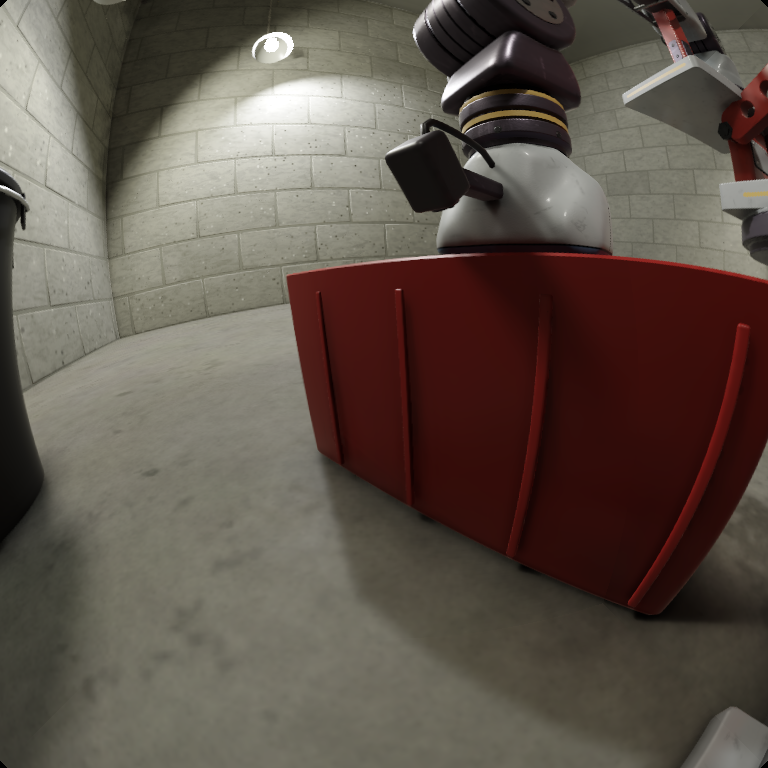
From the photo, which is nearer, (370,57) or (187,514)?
(187,514)

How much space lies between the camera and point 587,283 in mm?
72

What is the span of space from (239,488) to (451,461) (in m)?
0.139

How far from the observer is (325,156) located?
159.1 centimetres

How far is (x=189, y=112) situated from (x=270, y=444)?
82.27 inches

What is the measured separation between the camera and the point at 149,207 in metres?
1.243

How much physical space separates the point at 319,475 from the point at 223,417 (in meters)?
0.156

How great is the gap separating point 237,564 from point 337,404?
103mm

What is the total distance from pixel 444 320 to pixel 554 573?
112 millimetres

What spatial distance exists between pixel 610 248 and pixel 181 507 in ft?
0.915

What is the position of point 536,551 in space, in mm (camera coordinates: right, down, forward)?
(62, 68, 110)

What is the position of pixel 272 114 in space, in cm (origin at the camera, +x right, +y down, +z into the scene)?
(-65.5, -158.4, 136.2)

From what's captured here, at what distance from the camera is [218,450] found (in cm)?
23.5

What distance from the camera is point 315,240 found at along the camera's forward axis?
1.734 metres

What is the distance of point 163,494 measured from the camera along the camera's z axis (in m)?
0.177

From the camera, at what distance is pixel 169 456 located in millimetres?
225

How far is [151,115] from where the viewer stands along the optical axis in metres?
1.036

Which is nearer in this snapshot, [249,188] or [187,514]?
[187,514]

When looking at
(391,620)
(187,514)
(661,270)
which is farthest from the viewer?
(187,514)

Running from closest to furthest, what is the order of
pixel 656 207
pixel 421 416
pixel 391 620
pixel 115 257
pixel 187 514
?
pixel 391 620 < pixel 421 416 < pixel 187 514 < pixel 115 257 < pixel 656 207

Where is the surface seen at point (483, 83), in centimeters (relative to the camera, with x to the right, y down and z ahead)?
(4.7, -14.3, 10.2)

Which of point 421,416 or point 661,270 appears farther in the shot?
point 421,416

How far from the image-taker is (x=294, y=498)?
7.03 inches
